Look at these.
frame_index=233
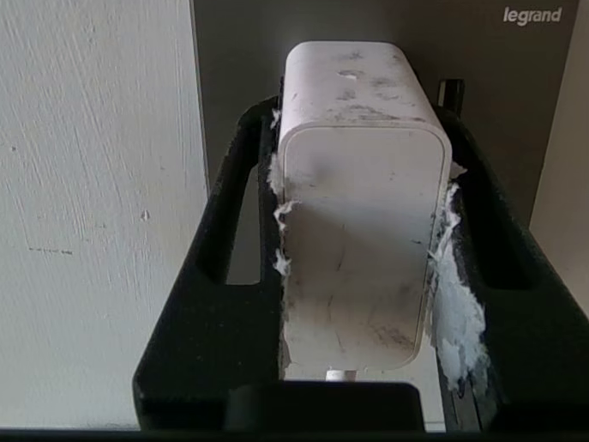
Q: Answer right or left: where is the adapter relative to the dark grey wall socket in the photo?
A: Right
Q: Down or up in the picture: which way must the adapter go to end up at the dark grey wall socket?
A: Up
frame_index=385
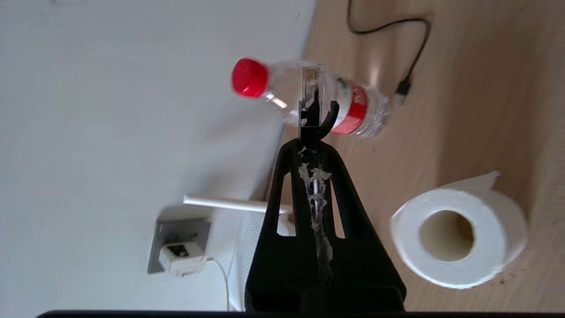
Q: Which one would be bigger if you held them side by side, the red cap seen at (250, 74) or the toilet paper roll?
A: The toilet paper roll
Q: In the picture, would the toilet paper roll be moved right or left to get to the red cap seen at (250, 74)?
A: Left
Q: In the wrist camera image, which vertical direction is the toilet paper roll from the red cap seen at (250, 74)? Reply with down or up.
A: Down
